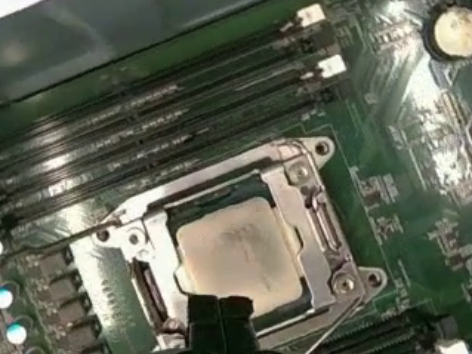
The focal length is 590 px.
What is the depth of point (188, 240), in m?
0.226
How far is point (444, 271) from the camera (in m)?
0.231
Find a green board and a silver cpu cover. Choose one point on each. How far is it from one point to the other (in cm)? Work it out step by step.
Green board: at (429, 134), depth ≈ 23.2 cm
Silver cpu cover: at (246, 224), depth ≈ 22.5 cm
Gap in the image plane ≈ 8.1 cm
Depth gap = 23.2 - 22.5 = 0.7 cm
Distance = √(gap in the image plane² + depth gap²) = √(8.1² + 0.7²) = 8.1 cm
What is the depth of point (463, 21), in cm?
22.7
